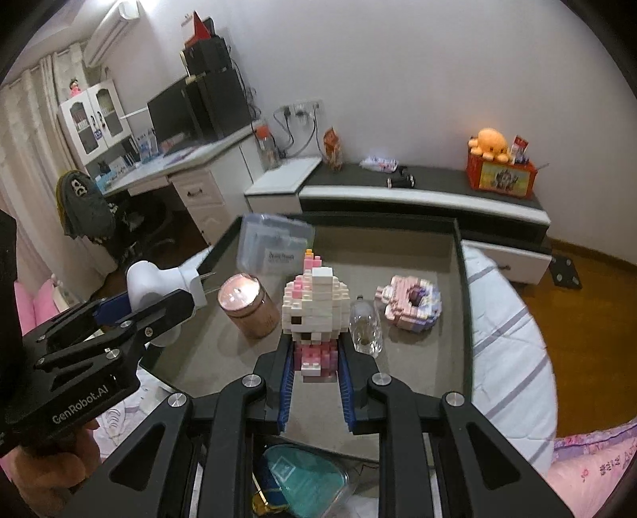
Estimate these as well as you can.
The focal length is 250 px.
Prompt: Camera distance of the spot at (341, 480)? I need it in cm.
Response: 11.4 cm

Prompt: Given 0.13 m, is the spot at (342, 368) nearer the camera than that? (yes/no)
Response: Yes

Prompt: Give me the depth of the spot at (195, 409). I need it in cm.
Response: 6.4 cm

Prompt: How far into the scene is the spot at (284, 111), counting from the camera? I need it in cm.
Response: 113.1 cm

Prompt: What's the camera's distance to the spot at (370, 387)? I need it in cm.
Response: 7.2 cm

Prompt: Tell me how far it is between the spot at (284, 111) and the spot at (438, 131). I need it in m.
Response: 0.817 m

